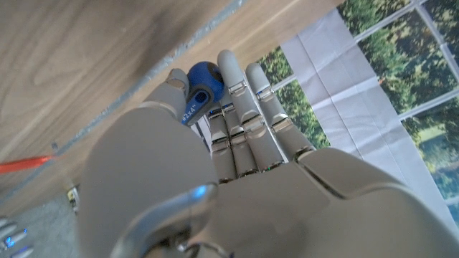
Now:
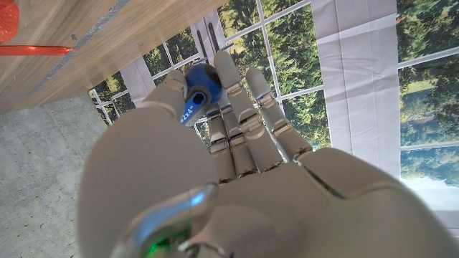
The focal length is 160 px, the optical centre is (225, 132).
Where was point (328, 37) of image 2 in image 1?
[321, 102]
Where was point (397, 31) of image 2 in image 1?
[383, 89]
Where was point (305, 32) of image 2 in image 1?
[299, 101]
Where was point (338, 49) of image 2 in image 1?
[334, 111]
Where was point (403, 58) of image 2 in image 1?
[400, 110]
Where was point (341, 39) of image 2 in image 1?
[334, 102]
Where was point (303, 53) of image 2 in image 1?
[301, 119]
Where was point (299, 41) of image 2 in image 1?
[295, 110]
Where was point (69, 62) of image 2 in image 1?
[46, 170]
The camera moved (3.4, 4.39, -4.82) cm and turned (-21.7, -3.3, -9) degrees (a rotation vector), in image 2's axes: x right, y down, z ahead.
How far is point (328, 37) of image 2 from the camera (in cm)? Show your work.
Match in image 1: (321, 102)
Lens distortion: small, but non-square pixels can throw off triangulation
Depth by eye ≈ 39.7 cm
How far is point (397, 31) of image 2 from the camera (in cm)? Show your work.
Match in image 1: (383, 89)
Lens distortion: small, but non-square pixels can throw off triangulation
Depth by eye ≈ 35.2 cm
